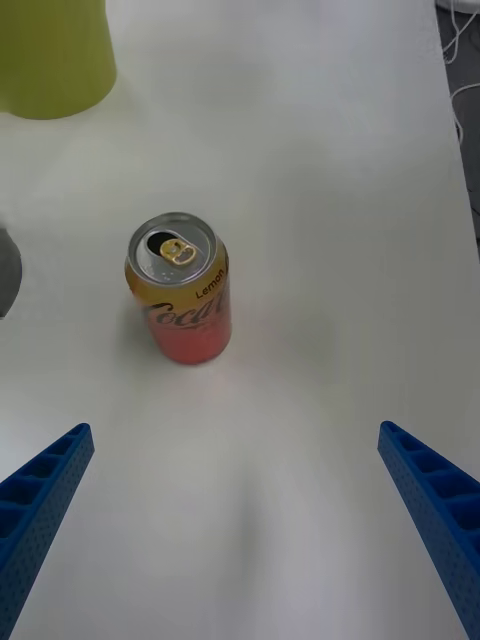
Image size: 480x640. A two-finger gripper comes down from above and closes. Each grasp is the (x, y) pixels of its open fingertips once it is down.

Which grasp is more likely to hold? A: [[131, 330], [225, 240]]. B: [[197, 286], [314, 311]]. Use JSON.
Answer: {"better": "A", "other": "finger_hits_object"}

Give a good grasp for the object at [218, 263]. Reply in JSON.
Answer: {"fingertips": [[116, 297], [244, 264]]}

